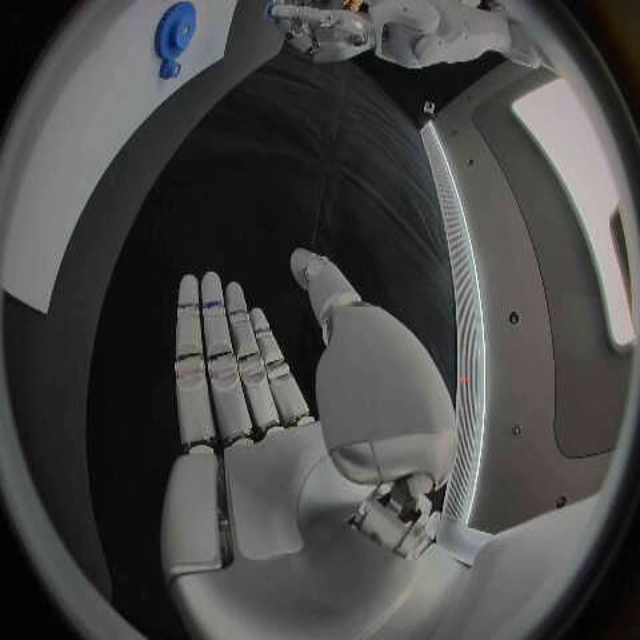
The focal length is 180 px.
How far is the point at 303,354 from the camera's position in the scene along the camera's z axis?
0.579 metres

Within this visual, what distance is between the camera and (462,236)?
1.284 metres

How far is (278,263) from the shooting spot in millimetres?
582

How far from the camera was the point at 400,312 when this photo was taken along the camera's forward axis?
794mm

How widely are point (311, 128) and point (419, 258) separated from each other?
2.740ft

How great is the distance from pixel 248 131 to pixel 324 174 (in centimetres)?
37.9

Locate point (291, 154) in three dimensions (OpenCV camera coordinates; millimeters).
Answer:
(-106, -589, 666)

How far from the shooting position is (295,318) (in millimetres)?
584

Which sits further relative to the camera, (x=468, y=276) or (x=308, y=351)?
(x=468, y=276)

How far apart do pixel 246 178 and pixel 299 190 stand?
0.706 feet

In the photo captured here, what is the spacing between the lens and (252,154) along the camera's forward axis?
0.582m

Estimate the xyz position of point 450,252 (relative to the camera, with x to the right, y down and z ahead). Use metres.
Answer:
(1.050, -0.421, 1.139)

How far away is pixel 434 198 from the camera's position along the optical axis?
1.207m

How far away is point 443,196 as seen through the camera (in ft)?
4.143

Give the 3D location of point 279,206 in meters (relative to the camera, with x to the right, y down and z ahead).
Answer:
(-0.133, -0.339, 0.610)

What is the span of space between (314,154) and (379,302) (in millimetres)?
640

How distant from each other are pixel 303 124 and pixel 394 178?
2.073 feet

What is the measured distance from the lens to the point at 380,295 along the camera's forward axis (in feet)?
2.475

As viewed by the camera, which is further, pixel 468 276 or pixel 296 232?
pixel 468 276

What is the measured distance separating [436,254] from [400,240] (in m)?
0.399

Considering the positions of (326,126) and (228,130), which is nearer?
(228,130)

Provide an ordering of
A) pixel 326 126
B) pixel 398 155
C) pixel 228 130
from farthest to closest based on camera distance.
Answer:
1. pixel 398 155
2. pixel 326 126
3. pixel 228 130

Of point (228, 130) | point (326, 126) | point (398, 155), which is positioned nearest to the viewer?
point (228, 130)
